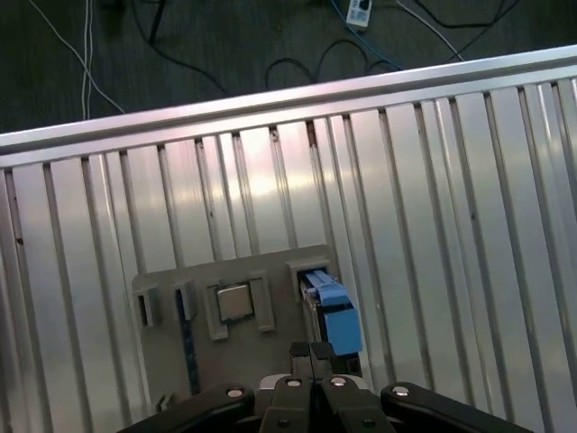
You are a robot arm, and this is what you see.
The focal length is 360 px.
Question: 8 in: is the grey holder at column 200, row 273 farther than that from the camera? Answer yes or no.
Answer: yes

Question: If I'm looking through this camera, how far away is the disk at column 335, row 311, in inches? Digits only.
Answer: 8.6

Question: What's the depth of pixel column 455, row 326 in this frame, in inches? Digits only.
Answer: 15.2

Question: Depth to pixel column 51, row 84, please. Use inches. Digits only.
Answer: 47.5

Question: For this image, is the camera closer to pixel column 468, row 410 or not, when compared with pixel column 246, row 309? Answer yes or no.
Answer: yes

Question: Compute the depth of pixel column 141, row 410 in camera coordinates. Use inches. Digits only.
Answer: 14.4

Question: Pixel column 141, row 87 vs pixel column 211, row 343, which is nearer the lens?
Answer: pixel column 211, row 343

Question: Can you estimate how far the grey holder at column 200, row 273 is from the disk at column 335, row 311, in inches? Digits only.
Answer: 7.3

